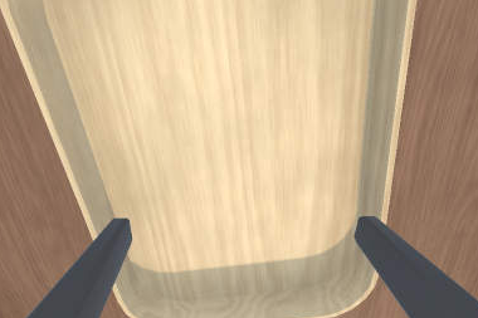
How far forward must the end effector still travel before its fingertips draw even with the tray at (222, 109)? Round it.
About 9 centimetres.
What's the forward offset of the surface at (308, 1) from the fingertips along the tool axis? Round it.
About 9 centimetres.
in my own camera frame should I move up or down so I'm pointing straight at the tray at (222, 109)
Up.
